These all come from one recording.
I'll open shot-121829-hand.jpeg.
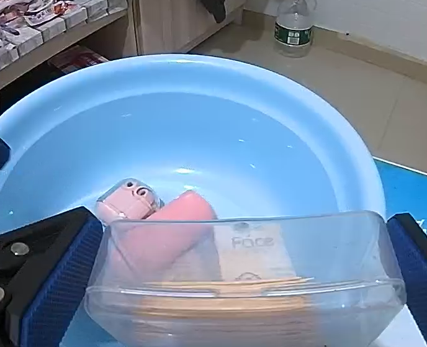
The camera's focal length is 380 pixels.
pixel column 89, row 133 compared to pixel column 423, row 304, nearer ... pixel column 423, row 304
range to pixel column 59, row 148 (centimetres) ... 28
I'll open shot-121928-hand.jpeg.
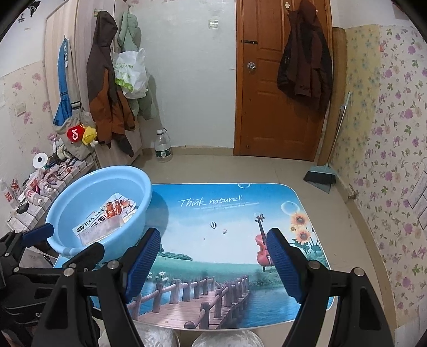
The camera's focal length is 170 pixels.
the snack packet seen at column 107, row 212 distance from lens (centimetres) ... 32
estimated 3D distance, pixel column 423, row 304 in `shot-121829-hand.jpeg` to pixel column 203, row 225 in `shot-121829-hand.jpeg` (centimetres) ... 7
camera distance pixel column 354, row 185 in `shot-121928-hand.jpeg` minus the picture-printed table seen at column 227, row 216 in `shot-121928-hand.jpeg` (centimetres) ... 67
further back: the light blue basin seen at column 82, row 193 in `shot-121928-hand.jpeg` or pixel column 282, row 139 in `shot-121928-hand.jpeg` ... pixel column 282, row 139 in `shot-121928-hand.jpeg`
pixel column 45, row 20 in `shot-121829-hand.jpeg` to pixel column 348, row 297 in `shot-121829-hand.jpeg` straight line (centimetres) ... 97
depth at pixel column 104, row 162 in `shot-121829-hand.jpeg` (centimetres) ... 31
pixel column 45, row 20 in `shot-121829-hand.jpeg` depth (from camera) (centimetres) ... 84
